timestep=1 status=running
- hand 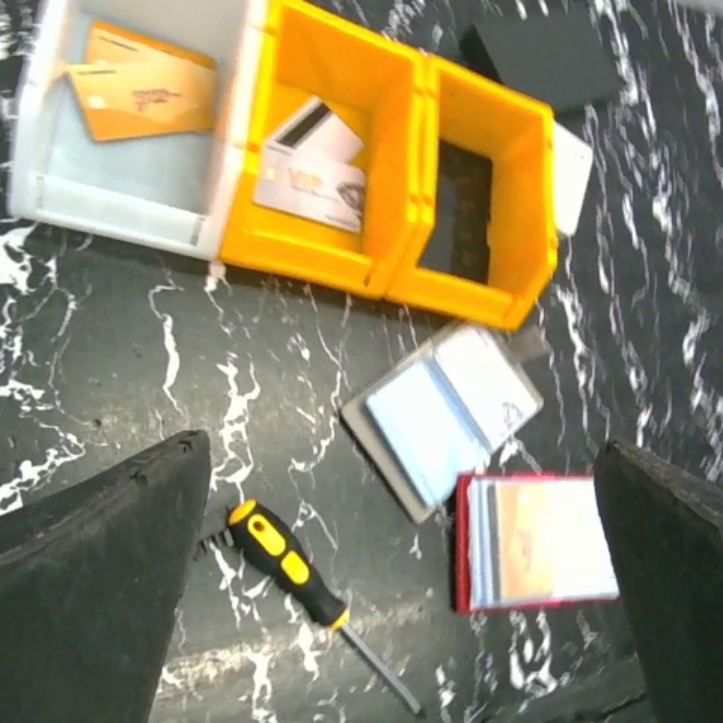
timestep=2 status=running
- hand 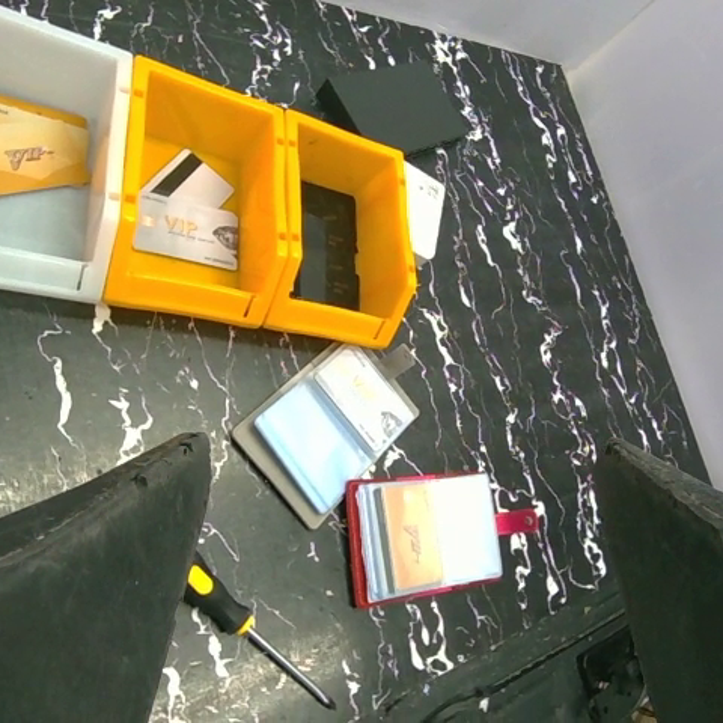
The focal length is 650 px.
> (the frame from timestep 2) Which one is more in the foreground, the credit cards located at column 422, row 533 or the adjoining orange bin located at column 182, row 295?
the adjoining orange bin
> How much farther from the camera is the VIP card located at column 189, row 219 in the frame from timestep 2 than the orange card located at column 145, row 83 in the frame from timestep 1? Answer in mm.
92 mm
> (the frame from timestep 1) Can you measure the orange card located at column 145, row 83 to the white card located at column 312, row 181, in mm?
132 mm
